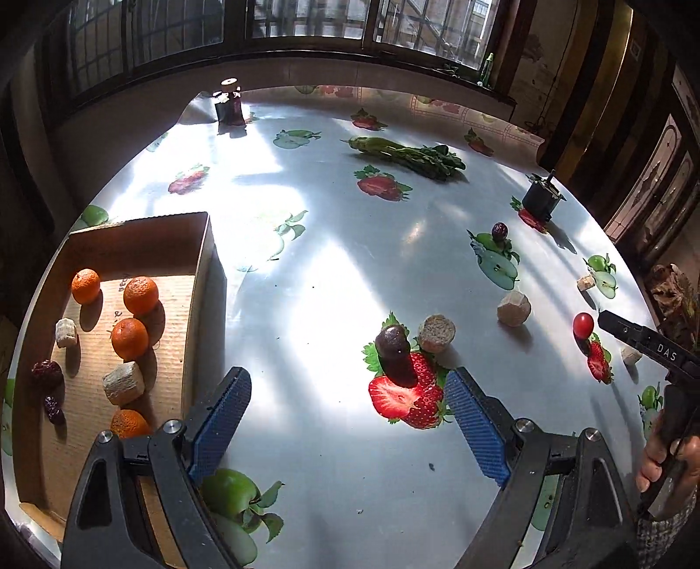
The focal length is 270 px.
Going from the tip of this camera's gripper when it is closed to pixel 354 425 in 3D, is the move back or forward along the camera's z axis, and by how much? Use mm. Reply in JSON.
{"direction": "forward", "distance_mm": 35}

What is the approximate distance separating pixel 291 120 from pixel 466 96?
0.996 meters

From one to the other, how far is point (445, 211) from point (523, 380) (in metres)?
0.223

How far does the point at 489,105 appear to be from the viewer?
0.942 meters

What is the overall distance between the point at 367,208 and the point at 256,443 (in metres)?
0.258

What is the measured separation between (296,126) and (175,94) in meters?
1.015

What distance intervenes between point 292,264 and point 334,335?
7.7cm

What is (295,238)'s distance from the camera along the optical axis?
256 mm

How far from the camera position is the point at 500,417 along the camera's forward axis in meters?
0.073

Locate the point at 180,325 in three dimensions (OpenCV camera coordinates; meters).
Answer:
(-0.135, 0.025, 0.185)

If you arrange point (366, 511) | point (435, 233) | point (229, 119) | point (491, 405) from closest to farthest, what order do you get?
point (491, 405), point (366, 511), point (435, 233), point (229, 119)

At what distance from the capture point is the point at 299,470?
143 millimetres

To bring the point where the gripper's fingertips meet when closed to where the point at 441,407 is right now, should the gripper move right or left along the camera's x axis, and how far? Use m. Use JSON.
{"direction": "right", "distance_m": 0.068}

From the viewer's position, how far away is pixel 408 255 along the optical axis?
262mm

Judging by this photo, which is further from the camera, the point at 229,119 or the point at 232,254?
the point at 229,119

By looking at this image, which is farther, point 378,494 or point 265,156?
point 265,156

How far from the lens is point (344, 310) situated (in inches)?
8.53

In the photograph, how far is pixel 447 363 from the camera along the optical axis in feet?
0.657

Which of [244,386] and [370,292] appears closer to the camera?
[244,386]

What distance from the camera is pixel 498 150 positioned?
514 millimetres

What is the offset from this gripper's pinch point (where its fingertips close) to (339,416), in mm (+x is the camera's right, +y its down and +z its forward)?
(-6, 47, 38)

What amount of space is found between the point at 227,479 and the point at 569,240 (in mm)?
570

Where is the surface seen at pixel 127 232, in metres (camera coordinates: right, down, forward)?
(-0.224, -0.063, 0.197)

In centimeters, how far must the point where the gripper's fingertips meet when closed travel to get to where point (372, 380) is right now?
6.4

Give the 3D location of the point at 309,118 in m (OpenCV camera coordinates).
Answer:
(-0.081, -0.364, 0.466)

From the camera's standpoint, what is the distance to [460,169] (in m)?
0.411

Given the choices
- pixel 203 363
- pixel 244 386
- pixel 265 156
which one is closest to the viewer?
pixel 244 386
